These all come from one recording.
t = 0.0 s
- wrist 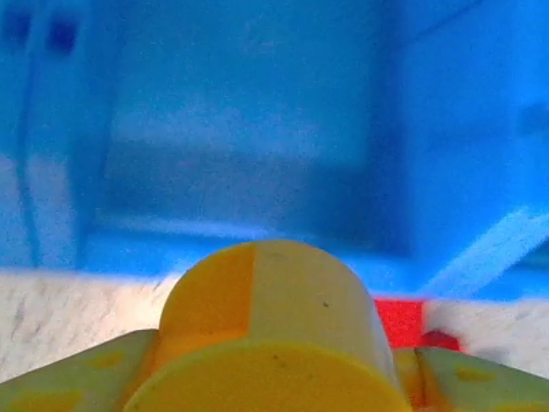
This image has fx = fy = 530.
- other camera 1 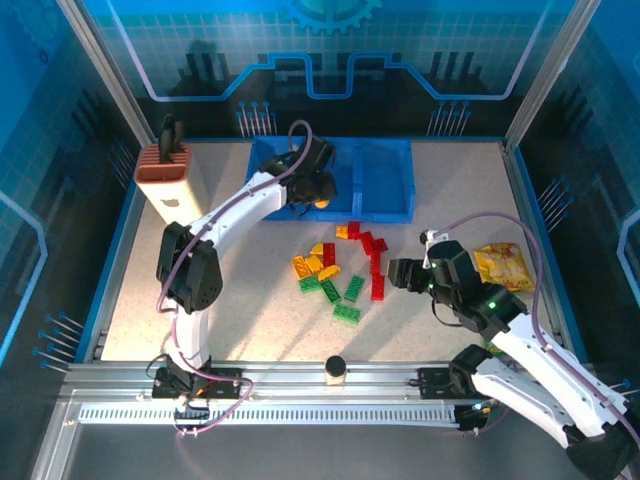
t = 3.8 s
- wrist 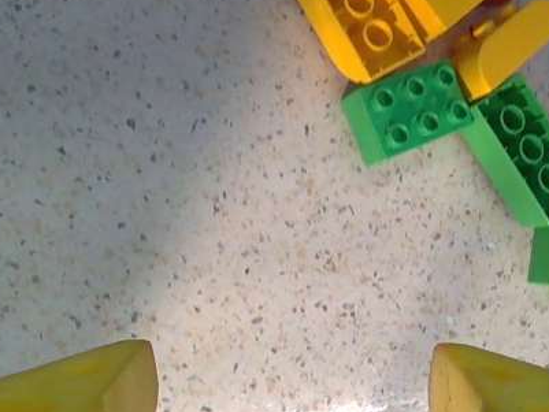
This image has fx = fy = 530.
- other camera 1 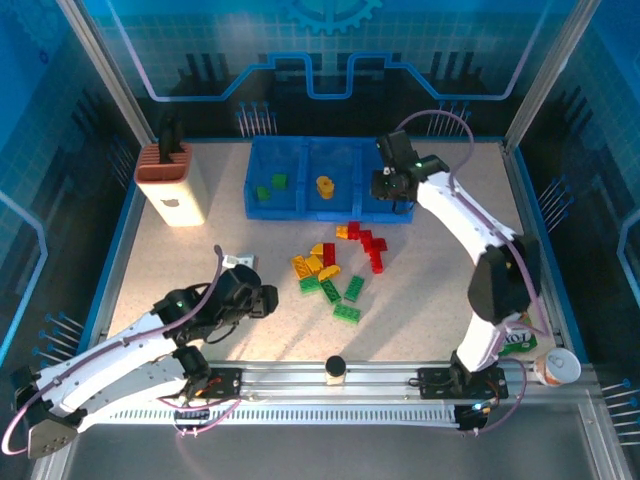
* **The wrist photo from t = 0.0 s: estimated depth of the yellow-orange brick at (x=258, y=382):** 6 centimetres
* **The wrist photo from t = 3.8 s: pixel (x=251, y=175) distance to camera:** 22 centimetres
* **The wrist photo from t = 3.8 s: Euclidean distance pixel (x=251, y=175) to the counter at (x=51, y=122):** 8 centimetres
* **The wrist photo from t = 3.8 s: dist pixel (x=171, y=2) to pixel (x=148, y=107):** 5 centimetres
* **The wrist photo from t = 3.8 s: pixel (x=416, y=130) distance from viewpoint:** 22 centimetres
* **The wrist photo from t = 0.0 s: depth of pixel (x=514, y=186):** 17 centimetres
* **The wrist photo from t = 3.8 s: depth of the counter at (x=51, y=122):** 20 centimetres
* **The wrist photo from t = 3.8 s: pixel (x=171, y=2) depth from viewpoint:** 22 centimetres
